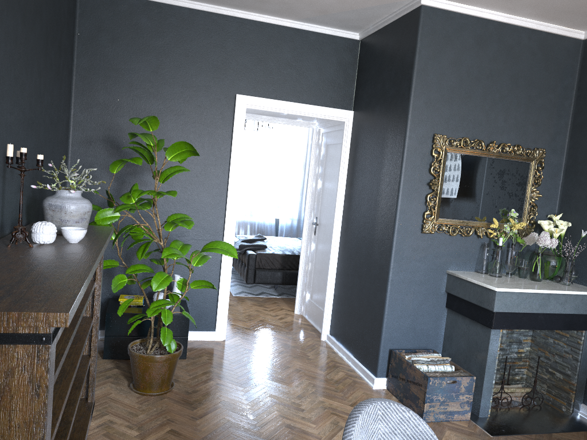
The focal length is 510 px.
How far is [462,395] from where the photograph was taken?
3.56 metres

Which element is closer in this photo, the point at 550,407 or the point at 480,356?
the point at 480,356

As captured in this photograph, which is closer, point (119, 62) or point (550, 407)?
point (550, 407)

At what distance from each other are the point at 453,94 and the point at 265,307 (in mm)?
3367

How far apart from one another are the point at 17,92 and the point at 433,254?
304 cm

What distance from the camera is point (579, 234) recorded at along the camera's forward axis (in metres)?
4.08

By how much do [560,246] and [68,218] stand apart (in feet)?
11.8

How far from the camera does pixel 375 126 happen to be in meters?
4.37

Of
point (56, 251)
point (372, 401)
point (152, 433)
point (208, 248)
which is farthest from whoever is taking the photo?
point (208, 248)

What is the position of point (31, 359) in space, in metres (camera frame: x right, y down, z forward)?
(-0.70, 0.35, 1.36)

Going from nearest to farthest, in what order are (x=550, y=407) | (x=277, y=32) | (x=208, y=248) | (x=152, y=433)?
1. (x=152, y=433)
2. (x=208, y=248)
3. (x=550, y=407)
4. (x=277, y=32)

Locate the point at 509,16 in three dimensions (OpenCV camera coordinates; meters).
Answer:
(1.67, -1.64, 3.93)

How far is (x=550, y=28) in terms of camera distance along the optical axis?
406 centimetres

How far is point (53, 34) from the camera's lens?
10.8ft

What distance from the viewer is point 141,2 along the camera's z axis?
427 cm

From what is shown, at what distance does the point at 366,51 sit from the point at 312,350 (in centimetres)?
281

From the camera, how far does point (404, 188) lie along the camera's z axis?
3896mm

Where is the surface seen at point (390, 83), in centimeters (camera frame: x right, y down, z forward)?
(79, -118, 415)

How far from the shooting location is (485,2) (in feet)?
12.2

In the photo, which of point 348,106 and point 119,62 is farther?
point 348,106

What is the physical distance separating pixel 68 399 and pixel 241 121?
2810 mm

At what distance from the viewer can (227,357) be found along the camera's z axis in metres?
4.36

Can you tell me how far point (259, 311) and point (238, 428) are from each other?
9.05ft
